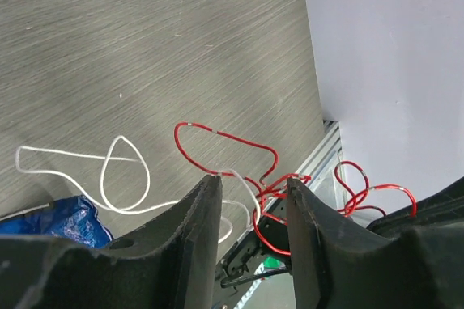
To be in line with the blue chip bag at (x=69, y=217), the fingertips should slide 5.8 inches left.
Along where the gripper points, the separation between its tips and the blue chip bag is 1.3 inches.
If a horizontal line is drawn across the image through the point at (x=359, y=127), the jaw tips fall below it.
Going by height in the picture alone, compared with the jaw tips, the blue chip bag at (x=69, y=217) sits lower.
